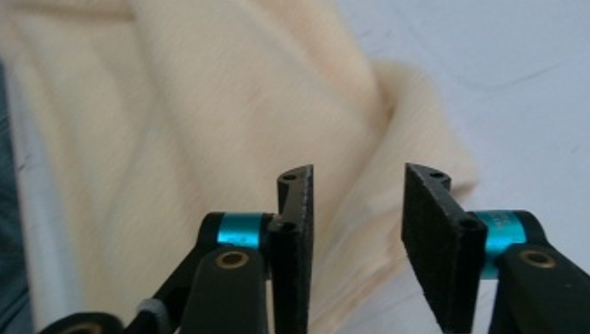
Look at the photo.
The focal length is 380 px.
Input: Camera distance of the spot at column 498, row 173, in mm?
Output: 220
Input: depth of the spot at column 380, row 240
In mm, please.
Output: 162
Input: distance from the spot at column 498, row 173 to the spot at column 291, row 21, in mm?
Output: 151
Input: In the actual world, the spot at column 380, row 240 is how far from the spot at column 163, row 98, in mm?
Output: 129
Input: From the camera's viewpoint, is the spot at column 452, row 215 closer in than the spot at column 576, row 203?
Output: yep
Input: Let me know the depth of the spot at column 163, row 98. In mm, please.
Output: 200
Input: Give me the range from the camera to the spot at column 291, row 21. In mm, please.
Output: 220
